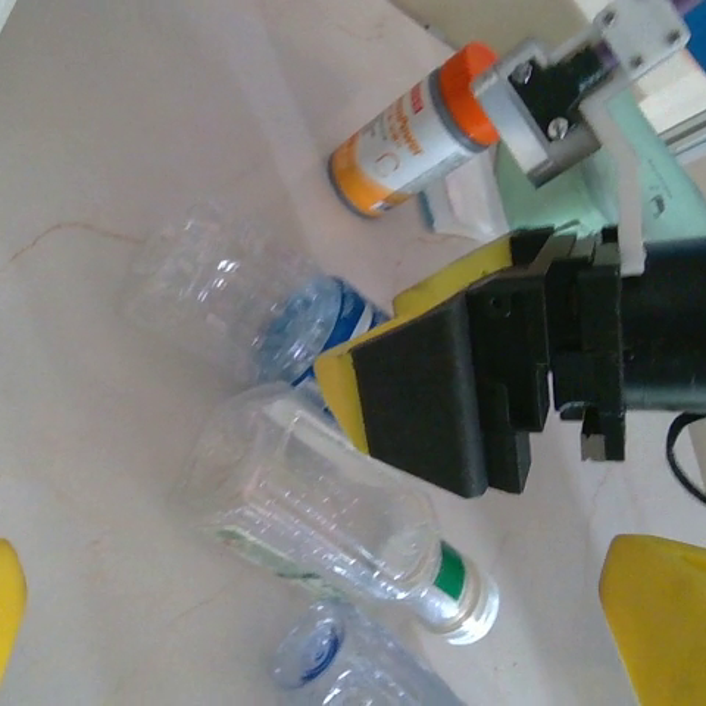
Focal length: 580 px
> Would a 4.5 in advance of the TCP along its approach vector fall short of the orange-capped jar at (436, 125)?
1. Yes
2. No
1
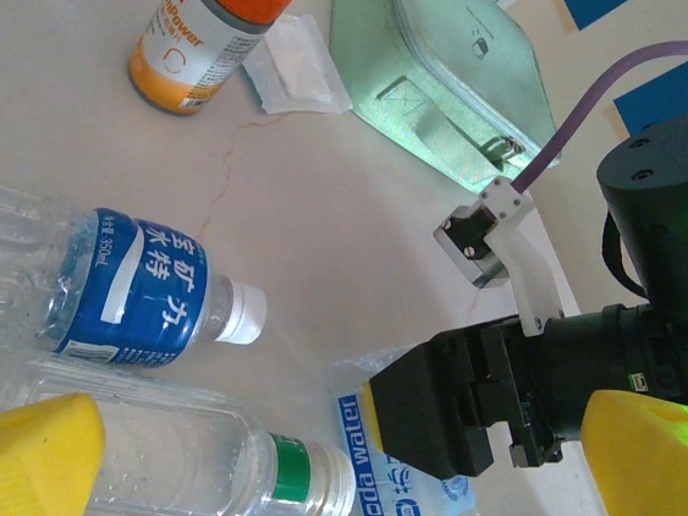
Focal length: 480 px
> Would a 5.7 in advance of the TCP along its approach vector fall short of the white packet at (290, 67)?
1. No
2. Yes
2
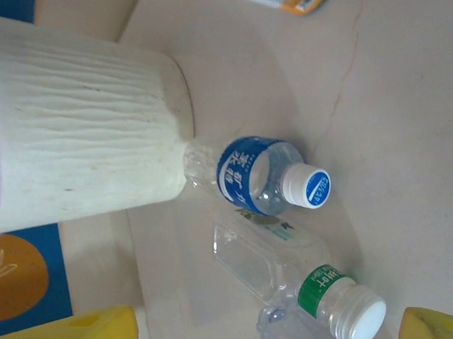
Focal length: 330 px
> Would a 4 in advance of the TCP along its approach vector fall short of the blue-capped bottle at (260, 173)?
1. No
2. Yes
2
